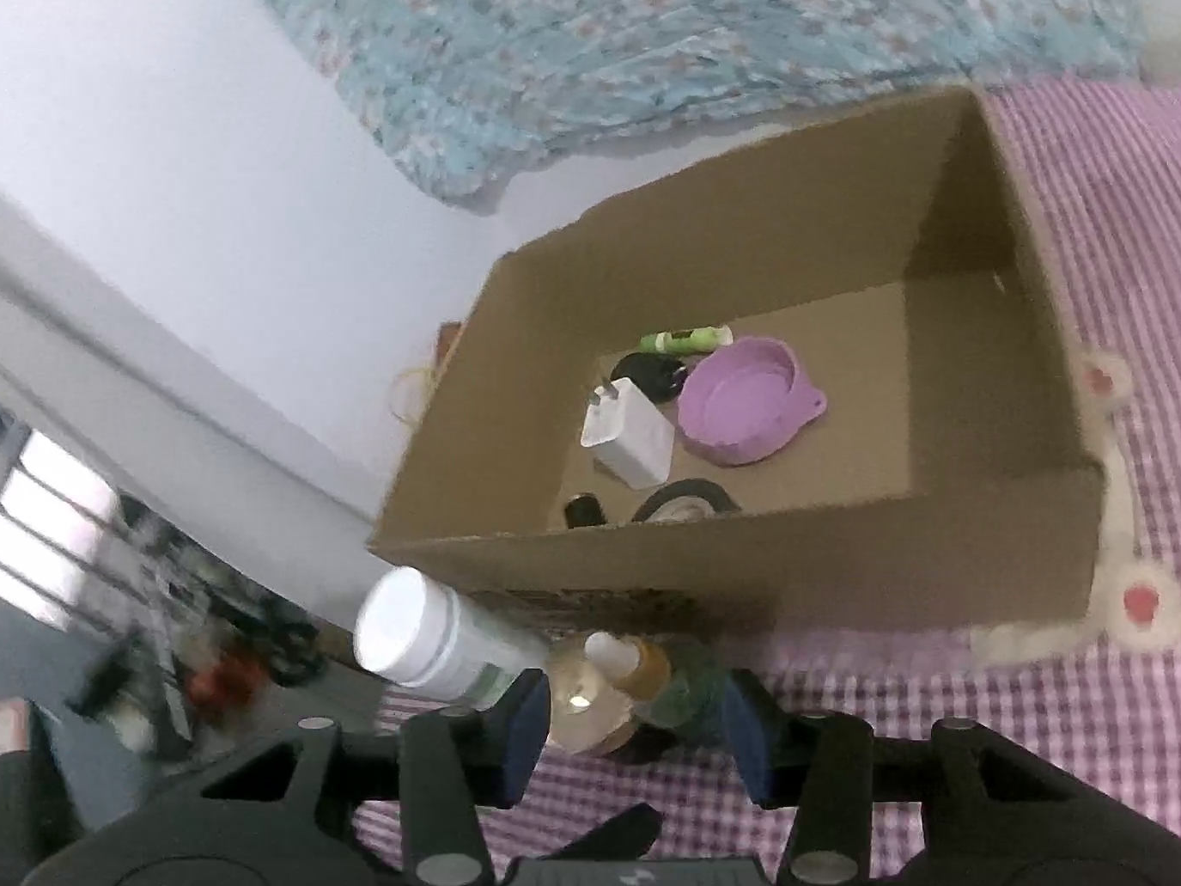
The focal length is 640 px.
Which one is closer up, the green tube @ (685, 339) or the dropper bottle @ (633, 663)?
That would be the dropper bottle.
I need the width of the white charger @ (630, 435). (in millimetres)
roughly 45 mm
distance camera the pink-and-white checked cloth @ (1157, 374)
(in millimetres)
Depth: 225 mm.
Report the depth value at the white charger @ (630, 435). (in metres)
0.336 m or so.
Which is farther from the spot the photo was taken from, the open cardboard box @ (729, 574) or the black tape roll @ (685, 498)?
The black tape roll, it's more distant.
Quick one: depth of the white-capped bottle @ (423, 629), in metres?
It's about 0.260 m away.
